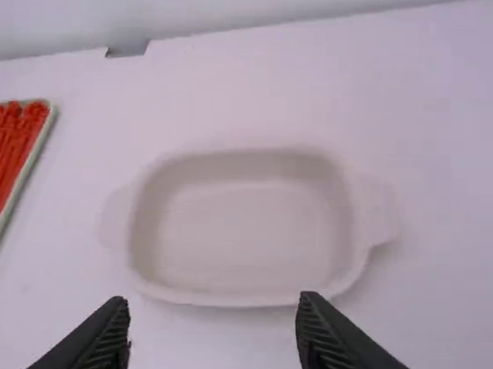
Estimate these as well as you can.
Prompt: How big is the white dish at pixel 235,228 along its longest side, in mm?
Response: 236mm.

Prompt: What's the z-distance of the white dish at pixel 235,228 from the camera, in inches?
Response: 12.4in.

